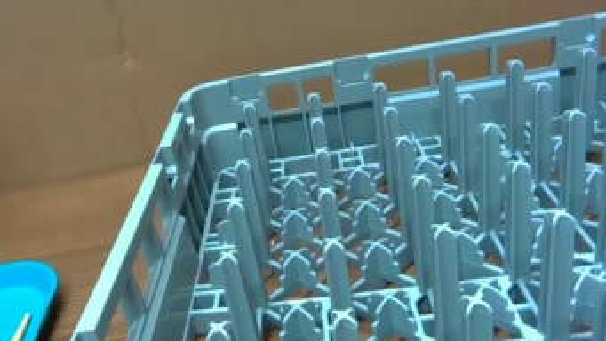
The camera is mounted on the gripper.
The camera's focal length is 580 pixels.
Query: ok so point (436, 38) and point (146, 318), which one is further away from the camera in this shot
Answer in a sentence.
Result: I'd go with point (436, 38).
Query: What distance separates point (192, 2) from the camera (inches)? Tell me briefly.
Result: About 21.8 inches.
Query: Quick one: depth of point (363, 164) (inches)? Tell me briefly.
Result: Maybe 20.4 inches.
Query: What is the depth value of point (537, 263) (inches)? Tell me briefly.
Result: Looks like 14.5 inches.
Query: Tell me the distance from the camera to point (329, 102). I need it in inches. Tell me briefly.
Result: Estimated at 20.8 inches.
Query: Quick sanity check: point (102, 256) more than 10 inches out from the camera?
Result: yes
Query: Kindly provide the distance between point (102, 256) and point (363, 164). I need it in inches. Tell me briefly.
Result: About 9.4 inches.
